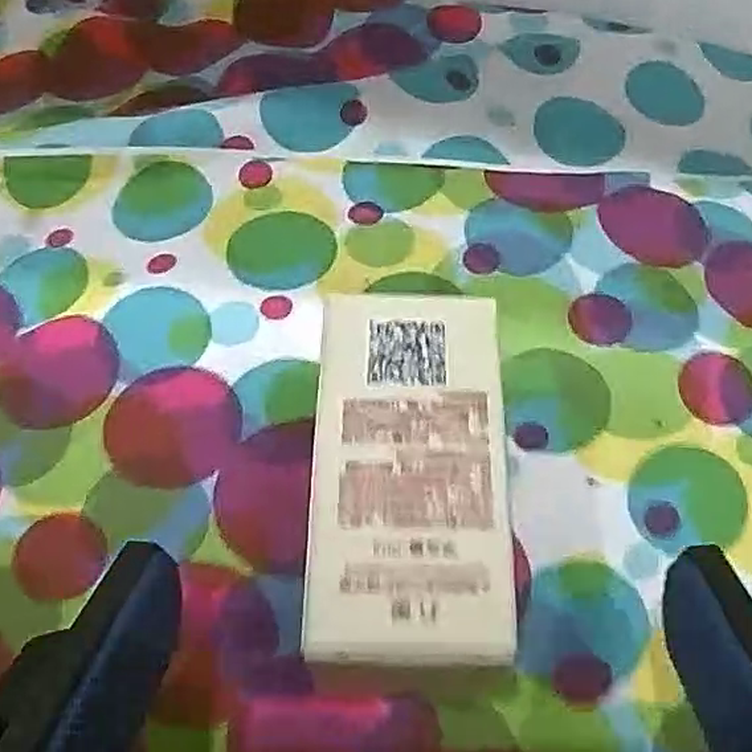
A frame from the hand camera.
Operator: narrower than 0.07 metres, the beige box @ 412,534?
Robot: Yep.
